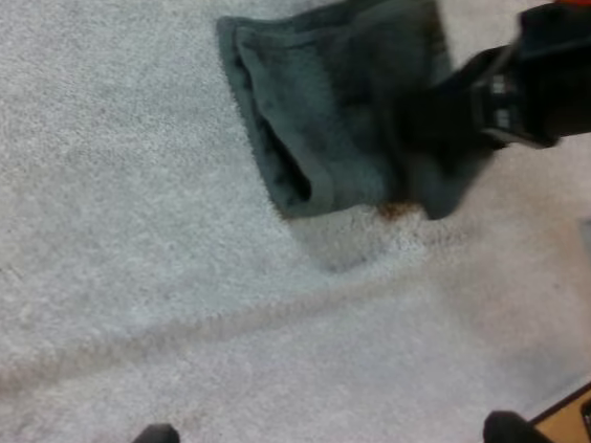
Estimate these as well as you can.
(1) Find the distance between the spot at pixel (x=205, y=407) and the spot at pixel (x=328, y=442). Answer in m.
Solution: 0.089 metres
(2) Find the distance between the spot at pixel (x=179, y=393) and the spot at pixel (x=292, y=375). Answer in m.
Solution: 0.075 metres
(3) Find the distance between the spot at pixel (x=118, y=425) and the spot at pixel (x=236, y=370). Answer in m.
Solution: 0.074 metres
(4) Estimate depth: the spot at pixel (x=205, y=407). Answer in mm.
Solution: 375 millimetres or so.
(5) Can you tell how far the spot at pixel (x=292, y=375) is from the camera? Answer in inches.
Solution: 16.0 inches.
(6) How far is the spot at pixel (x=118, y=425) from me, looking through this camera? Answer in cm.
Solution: The camera is 34.9 centimetres from the spot at pixel (x=118, y=425).
